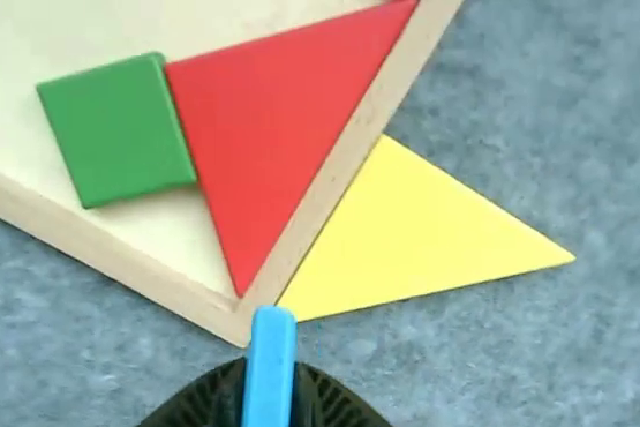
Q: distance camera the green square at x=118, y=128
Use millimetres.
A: 141 millimetres.
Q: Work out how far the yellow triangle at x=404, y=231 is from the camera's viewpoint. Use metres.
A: 0.151 metres.
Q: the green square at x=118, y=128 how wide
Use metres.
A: 0.034 metres.
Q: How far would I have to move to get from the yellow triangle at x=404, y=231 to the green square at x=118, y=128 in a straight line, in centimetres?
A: 8.4 centimetres.
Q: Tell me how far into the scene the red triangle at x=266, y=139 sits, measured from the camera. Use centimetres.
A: 14.3 centimetres.
